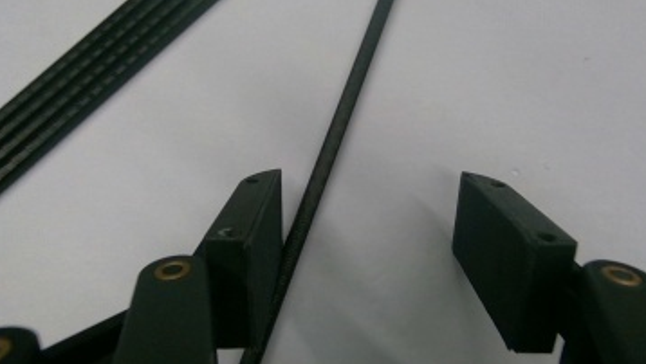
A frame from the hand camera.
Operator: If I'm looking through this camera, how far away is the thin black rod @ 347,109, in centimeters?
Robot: 12.6cm.
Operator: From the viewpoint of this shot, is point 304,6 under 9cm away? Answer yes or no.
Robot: No.
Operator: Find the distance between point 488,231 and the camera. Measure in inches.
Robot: 3.1in.
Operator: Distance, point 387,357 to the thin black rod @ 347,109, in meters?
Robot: 0.074m.
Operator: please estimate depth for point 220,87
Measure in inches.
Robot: 5.1in.
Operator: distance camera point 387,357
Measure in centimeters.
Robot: 10.3cm.
